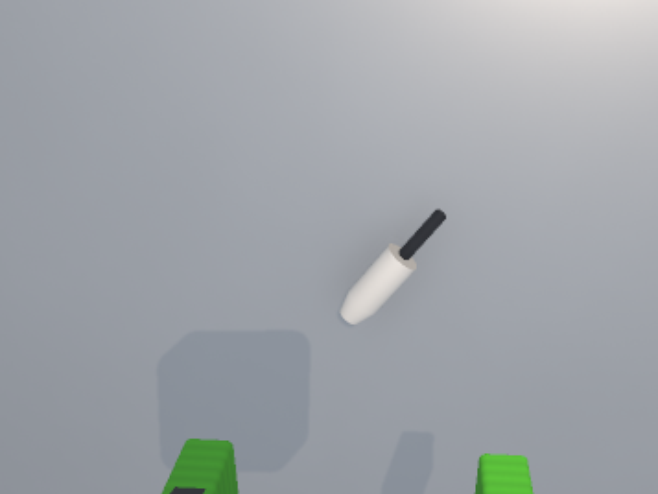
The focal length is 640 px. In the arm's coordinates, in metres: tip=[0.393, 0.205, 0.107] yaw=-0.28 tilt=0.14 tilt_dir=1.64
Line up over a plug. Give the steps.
Plug: pixel (386, 273)
Where the gripper would land: (392, 312)
Error right in the picture ≈ -0.002 m
Error up in the picture ≈ 0.018 m
Picture right, in the arm's axes = (cos(yaw), sin(yaw)) = (cos(-0.28), sin(-0.28)) = (0.961, -0.276)
Picture up, in the arm's axes = (-sin(yaw), cos(yaw)) = (0.276, 0.961)
Move = error right × picture right + error up × picture up = -0.002 × (0.961, -0.276) + 0.018 × (0.276, 0.961) = (0.003, 0.018) m
Goal = tip + move = (0.393, 0.205) + (0.003, 0.018) = (0.396, 0.223) m
Length of the move = √(0.003² + 0.018²) = 0.018 m
Lined up already (within 0.02 m)? 0.018 < 0.02, so yes
